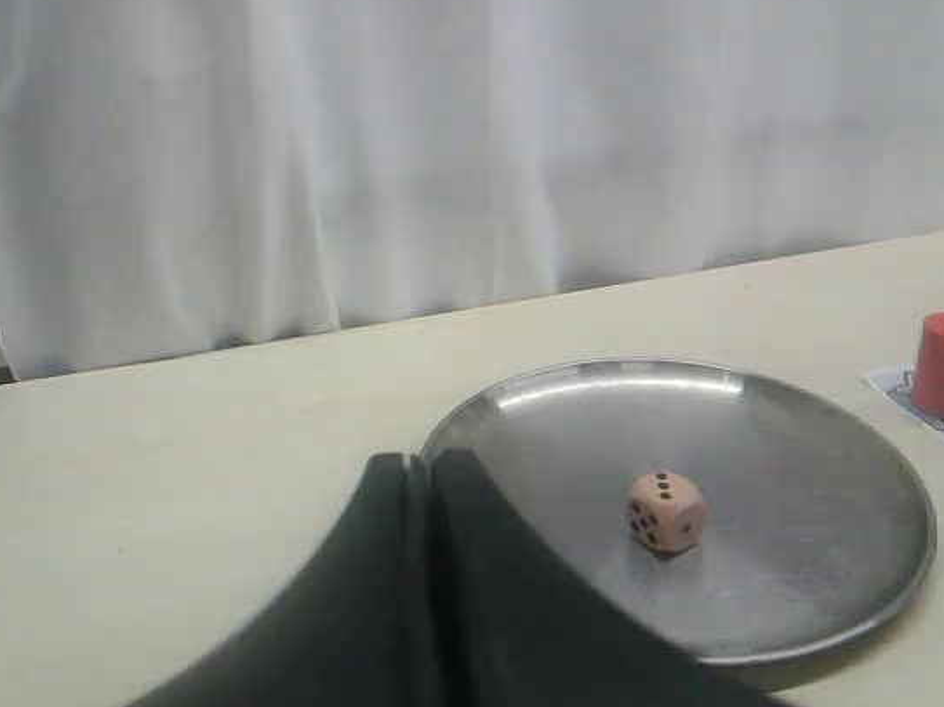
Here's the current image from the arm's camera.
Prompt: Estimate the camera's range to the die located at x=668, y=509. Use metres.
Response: ~0.399 m

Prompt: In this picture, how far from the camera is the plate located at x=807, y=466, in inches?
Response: ~18.2 in

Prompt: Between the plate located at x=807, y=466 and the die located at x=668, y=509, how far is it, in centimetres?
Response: ~11.1 cm

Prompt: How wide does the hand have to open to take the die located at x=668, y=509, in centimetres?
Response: ~3.5 cm

